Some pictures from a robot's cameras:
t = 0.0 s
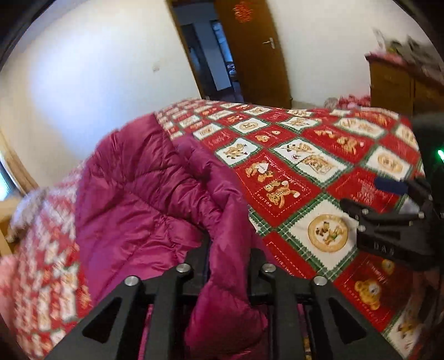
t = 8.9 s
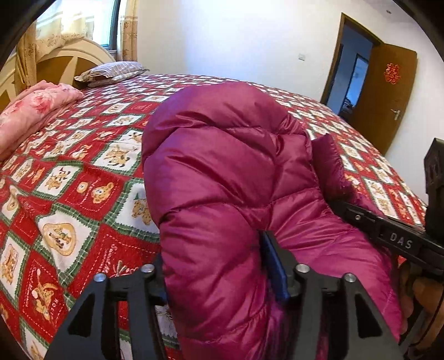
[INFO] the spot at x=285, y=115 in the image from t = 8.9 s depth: 14.9 centimeters
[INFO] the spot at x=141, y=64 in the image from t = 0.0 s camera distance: 148.0 centimeters
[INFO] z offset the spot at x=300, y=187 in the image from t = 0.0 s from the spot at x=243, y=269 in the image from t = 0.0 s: 15.8 centimeters
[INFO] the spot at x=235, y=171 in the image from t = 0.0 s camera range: 31.1 centimeters
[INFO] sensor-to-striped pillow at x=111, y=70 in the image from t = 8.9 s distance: 77.4 centimeters
